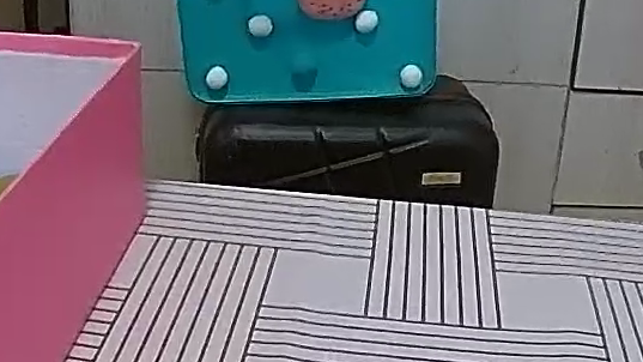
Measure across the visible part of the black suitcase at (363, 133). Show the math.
Physical span ~ 35.8 cm
Endpoints: (200, 119), (498, 145)
Span in the image = sqrt((498 - 200)**2 + (145 - 119)**2) = 299 px
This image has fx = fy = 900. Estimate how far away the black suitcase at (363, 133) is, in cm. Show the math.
Depth = focal length * physical span / span in the image = 900 * 35.8 / 299 = 107.8 cm
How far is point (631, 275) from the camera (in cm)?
53.1
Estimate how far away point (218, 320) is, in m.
0.45
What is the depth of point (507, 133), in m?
1.30
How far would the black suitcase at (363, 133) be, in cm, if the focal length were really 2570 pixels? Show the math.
Depth = focal length * physical span / span in the image = 2570 * 35.8 / 299 = 307.7 cm
